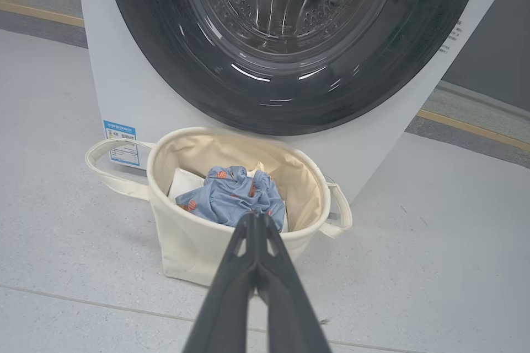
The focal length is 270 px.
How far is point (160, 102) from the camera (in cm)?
52.4
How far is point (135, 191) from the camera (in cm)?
41.9
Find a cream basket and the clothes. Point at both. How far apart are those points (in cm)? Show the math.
Cream basket: at (189, 243), depth ≈ 43.5 cm
Clothes: at (229, 195), depth ≈ 44.3 cm
Offset in the image plane ≈ 10.0 cm
Depth offset = 44.3 - 43.5 = 0.8 cm
Distance = √(offset in the image plane² + depth offset²) = √(10.0² + 0.8²) = 10.0 cm
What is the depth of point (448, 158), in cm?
111.2
